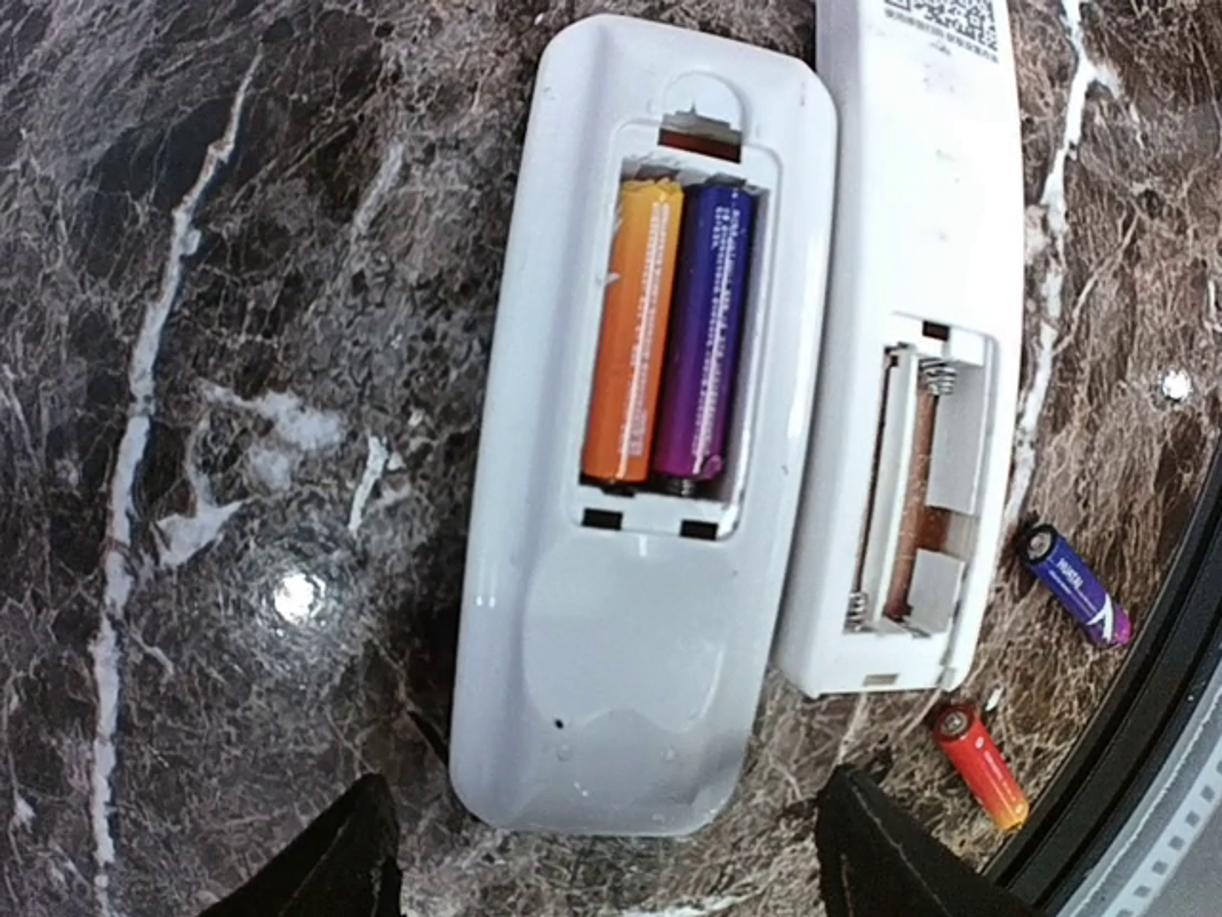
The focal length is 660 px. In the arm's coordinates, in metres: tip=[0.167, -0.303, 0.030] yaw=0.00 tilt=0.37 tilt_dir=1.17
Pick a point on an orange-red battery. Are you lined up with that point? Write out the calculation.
Orange-red battery: at (961, 734)
Where the gripper would land: (610, 808)
Gap right in the image ≈ 0.076 m
Gap up in the image ≈ -0.005 m (as if seen from straight overhead; perspective puts the point's pixel above the landing spot)
Image right, in the arm's axes = (cos(yaw), sin(yaw)) = (cos(0.00), sin(0.00)) = (1.000, 0.000)
Image up, in the arm's axes = (-sin(yaw), cos(yaw)) = (0.000, 1.000)
Move = gap right × image right + gap up × image up = 0.076 × (1.000, 0.000) + (-0.005) × (0.000, 1.000) = (0.076, -0.005) m
New position = tip + move = (0.167, -0.303) + (0.076, -0.005) = (0.243, -0.308) m
Length of the move = √(0.076² + (-0.005)²) = 0.076 m
Lined up (within 0.02 m)? 0.076 ≥ 0.02, so no
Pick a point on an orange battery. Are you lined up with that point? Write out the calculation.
Orange battery: at (634, 306)
Where the gripper would land: (610, 808)
Gap right in the image ≈ 0.004 m
Gap up in the image ≈ 0.075 m
Image right, in the arm's axes = (cos(yaw), sin(yaw)) = (cos(0.00), sin(0.00)) = (1.000, 0.000)
Image up, in the arm's axes = (-sin(yaw), cos(yaw)) = (0.000, 1.000)
Move = gap right × image right + gap up × image up = 0.004 × (1.000, 0.000) + 0.075 × (0.000, 1.000) = (0.004, 0.075) m
New position = tip + move = (0.167, -0.303) + (0.004, 0.075) = (0.171, -0.228) m
Length of the move = √(0.004² + 0.075²) = 0.075 m
Lined up (within 0.02 m)? 0.075 ≥ 0.02, so no
